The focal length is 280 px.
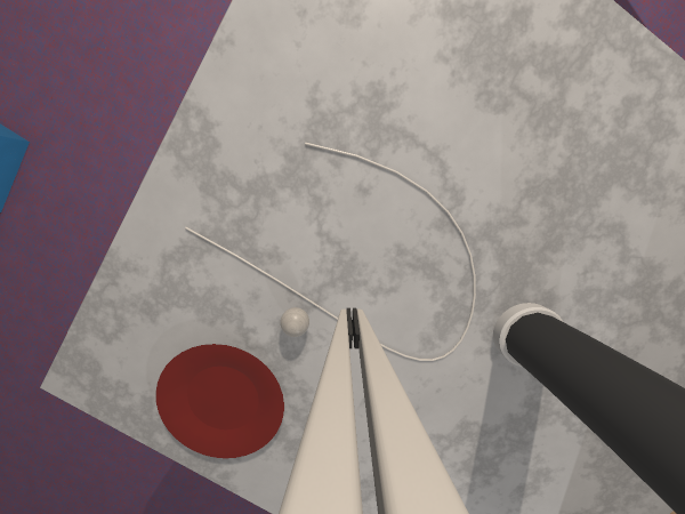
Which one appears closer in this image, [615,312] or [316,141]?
[316,141]

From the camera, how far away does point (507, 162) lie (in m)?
0.37

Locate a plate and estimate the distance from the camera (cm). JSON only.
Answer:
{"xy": [219, 401], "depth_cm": 41.8}

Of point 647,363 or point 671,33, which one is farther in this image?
point 671,33

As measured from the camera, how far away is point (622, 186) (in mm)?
373

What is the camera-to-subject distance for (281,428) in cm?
43.2

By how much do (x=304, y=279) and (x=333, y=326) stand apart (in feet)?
0.27

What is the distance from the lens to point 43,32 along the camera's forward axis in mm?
1027

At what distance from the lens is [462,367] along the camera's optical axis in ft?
1.36

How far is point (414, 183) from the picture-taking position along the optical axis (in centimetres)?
36.7

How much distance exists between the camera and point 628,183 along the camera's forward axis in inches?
14.66

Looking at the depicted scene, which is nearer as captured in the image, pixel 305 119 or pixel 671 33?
pixel 305 119

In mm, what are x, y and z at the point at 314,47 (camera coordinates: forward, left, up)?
(341, 35, 252)

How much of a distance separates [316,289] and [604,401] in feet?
1.02

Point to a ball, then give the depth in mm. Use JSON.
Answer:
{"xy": [295, 322], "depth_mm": 361}

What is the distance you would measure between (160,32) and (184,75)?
164 mm

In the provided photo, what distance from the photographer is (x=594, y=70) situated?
0.35 metres

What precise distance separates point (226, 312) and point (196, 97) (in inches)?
11.22

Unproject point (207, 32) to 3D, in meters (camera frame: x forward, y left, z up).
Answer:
(1.034, 0.504, 0.829)
